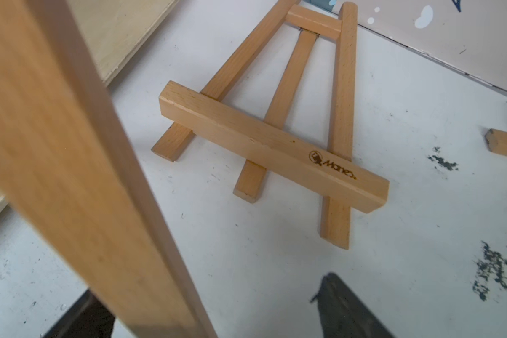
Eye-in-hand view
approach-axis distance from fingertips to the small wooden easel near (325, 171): 11.6 cm.
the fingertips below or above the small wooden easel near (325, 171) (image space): Below.
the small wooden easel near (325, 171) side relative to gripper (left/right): Right.
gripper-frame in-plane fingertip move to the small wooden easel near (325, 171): 8.0 cm right, 3.5 cm down.
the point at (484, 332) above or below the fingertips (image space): Below.
